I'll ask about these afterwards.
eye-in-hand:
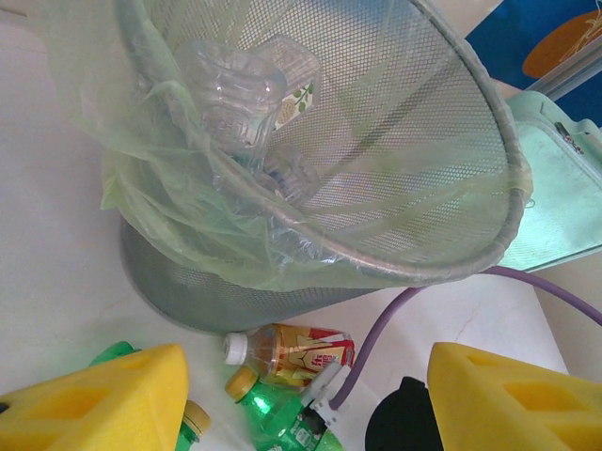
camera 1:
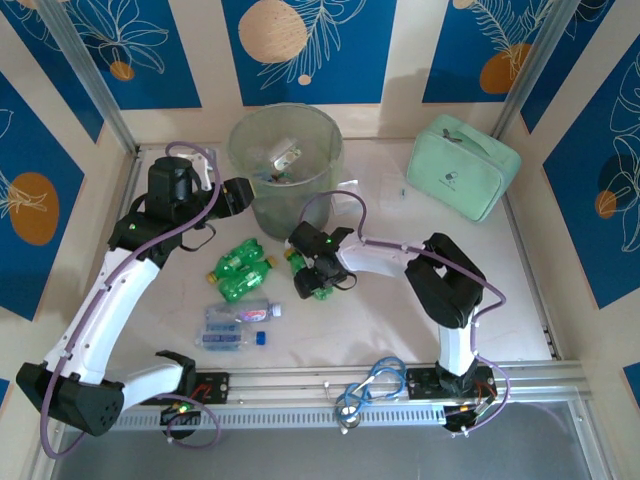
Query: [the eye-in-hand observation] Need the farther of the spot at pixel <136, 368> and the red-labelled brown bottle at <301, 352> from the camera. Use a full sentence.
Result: Of the spot at pixel <136, 368> and the red-labelled brown bottle at <301, 352>, the camera is farther from the red-labelled brown bottle at <301, 352>.
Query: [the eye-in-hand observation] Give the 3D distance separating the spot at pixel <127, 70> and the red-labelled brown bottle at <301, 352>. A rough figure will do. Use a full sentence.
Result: The vector from the spot at pixel <127, 70> to the red-labelled brown bottle at <301, 352> has a length of 30 centimeters.
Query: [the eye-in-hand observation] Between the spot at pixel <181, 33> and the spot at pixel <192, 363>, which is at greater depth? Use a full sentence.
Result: Given the spot at pixel <181, 33> and the spot at pixel <192, 363>, the farther one from the lens is the spot at pixel <192, 363>.
